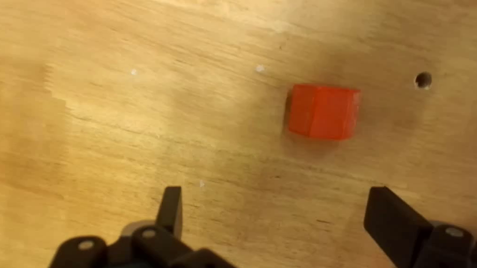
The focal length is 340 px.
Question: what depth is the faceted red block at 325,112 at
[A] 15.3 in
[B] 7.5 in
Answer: B

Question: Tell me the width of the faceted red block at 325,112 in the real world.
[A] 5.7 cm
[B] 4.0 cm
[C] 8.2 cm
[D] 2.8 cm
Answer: B

